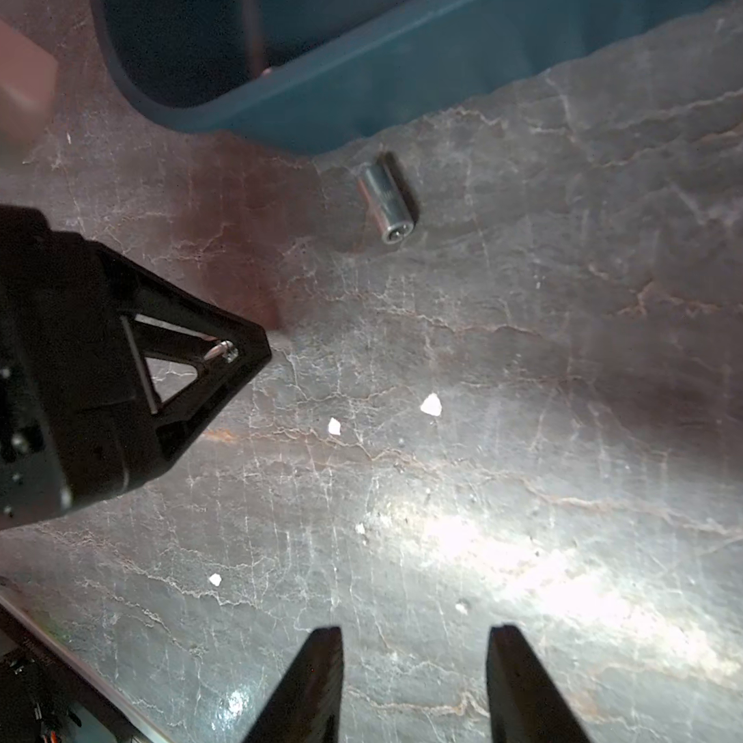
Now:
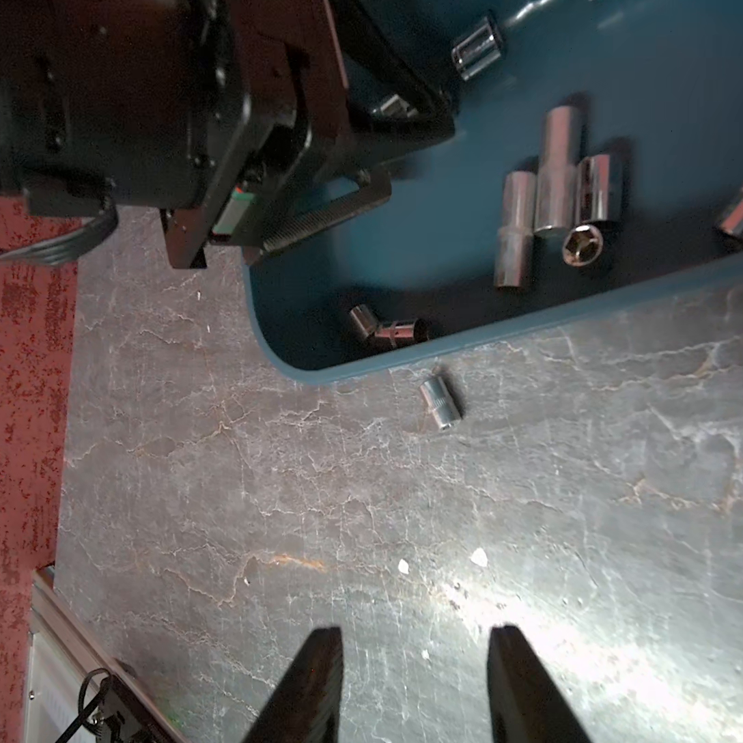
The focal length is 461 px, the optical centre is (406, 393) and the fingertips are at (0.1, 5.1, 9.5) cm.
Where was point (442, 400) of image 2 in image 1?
[388, 194]
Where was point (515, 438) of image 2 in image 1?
[485, 245]
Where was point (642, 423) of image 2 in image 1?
[656, 207]
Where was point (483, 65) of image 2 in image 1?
out of view
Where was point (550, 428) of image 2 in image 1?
[532, 227]
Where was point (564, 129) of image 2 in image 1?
out of view
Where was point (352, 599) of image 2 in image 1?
[269, 473]
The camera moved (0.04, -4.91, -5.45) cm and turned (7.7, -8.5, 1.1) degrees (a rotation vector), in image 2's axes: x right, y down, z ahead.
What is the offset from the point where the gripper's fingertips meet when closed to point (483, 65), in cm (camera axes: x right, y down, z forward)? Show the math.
In image 1: out of view, so can't triangulate
Depth ≈ 22.2 cm
Right of the camera ≈ 3.7 cm
Down from the camera ≈ -14.7 cm
Offset = (right, down, depth) - fingertips = (3.7, -14.7, 22.2) - (0.1, 5.1, 9.5) = (3.6, -19.8, 12.7) cm
Would the fingertips close on that exact spot? no
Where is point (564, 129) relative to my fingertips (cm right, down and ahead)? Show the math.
In image 1: out of view, so can't triangulate
Depth ≈ 19.3 cm
Right of the camera ≈ 6.6 cm
Down from the camera ≈ -10.3 cm
Offset = (right, down, depth) - fingertips = (6.6, -10.3, 19.3) - (0.1, 5.1, 9.5) = (6.5, -15.4, 9.8) cm
Would the fingertips close on that exact spot? no
